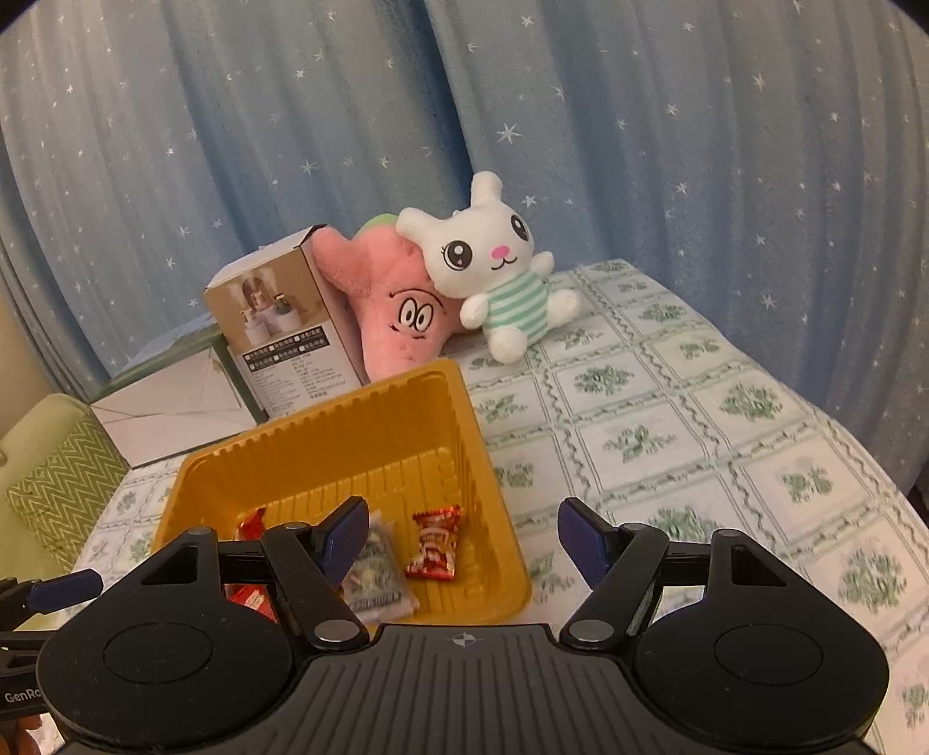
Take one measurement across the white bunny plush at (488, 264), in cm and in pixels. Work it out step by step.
Real span ≈ 15.5 cm
Edge pixels: (453, 213), (540, 338)
Apparent span = √((540 − 453)² + (338 − 213)²) = 152 px
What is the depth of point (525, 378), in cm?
41.3
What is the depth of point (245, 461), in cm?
34.6
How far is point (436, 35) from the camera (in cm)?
42.5
